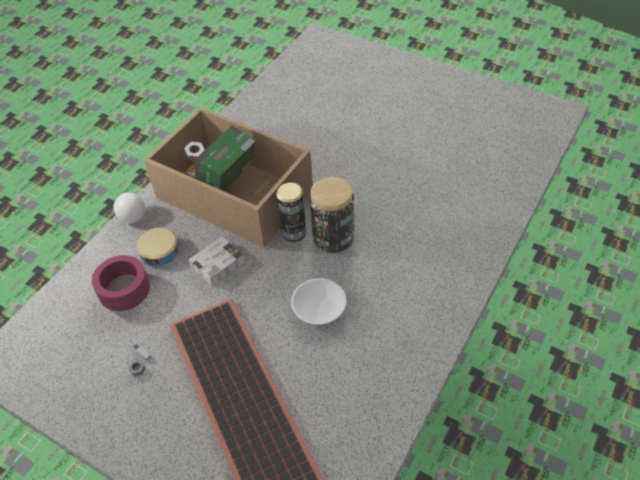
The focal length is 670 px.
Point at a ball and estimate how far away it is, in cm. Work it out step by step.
Position in the image: (129, 207)
Edge pixels: (114, 208), (145, 208)
Span in the image = 145 − 114 = 31 px
Real span ≈ 6.5 cm
Distance from the camera = focal length × real span ÷ span in the image = 670 × 6.5 ÷ 31 = 140.5 cm
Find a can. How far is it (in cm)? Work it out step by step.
Position in the image: (291, 212)
Edge pixels: (279, 213), (304, 211)
Span in the image = √((304 − 279)² + (213 − 211)²) = 25 px
Real span ≈ 5.1 cm
Distance from the camera = focal length × real span ÷ span in the image = 670 × 5.1 ÷ 25 = 136.7 cm
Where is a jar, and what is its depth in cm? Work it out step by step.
Position in the image: (332, 214)
Edge pixels: (331, 177), (331, 252)
Span in the image = 252 − 177 = 75 px
Real span ≈ 15.9 cm
Distance from the camera = focal length × real span ÷ span in the image = 670 × 15.9 ÷ 75 = 142.0 cm
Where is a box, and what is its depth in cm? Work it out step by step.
Position in the image: (216, 261)
Edge pixels: (199, 273), (234, 247)
Span in the image = √((234 − 199)² + (273 − 247)²) = 44 px
Real span ≈ 9.2 cm
Distance from the camera = focal length × real span ÷ span in the image = 670 × 9.2 ÷ 44 = 140.1 cm
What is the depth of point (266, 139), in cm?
149.5
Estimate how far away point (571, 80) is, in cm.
285.6
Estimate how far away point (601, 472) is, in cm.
180.0
